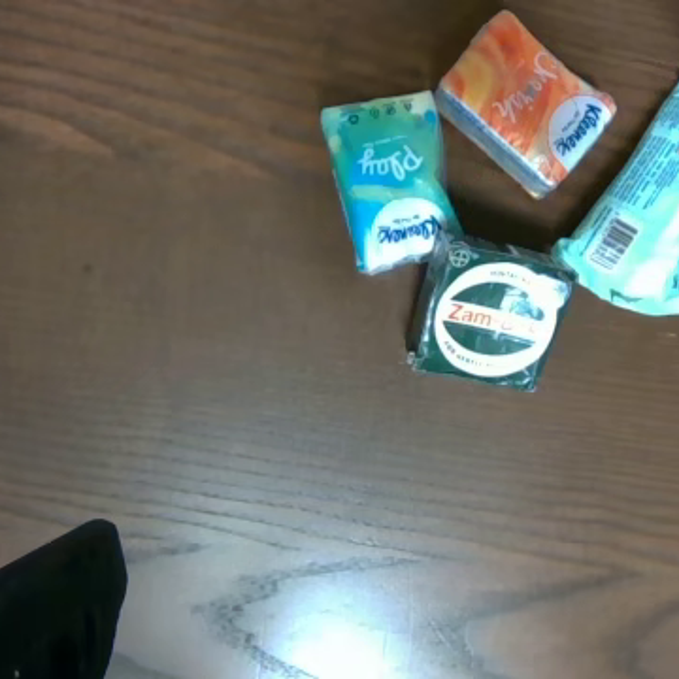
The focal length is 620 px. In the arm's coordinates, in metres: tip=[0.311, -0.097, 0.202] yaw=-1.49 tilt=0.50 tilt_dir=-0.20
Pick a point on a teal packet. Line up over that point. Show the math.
Teal packet: pixel (385, 131)
Spot straight below the gripper: (351, 416)
Gap right in the image ≈ 0.012 m
Gap up in the image ≈ 0.130 m
Image right, in the arm's axes = (cos(yaw), sin(yaw)) = (cos(-1.49), sin(-1.49)) = (0.081, -0.997)
Image up, in the arm's axes = (-sin(yaw), cos(yaw)) = (0.997, 0.081)
Move = gap right × image right + gap up × image up = 0.012 × (0.081, -0.997) + 0.130 × (0.997, 0.081) = (0.131, -0.001) m
Goal = tip + move = (0.311, -0.097) + (0.131, -0.001) = (0.442, -0.098) m
Distance to move = √(0.131² + (-0.001)²) = 0.131 m
Lined up before moving (within 0.02 m)? 0.131 ≥ 0.02, so no
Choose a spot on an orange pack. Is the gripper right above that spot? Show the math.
Orange pack: pixel (515, 100)
Spot straight below the gripper: (351, 416)
Gap right in the image ≈ 0.071 m
Gap up in the image ≈ 0.149 m
Image right, in the arm's axes = (cos(yaw), sin(yaw)) = (cos(-1.49), sin(-1.49)) = (0.081, -0.997)
Image up, in the arm's axes = (-sin(yaw), cos(yaw)) = (0.997, 0.081)
Move = gap right × image right + gap up × image up = 0.071 × (0.081, -0.997) + 0.149 × (0.997, 0.081) = (0.154, -0.059) m
Goal = tip + move = (0.311, -0.097) + (0.154, -0.059) = (0.465, -0.156) m
Distance to move = √(0.154² + (-0.059)²) = 0.165 m
Lined up (within 0.02 m)? 0.165 ≥ 0.02, so no
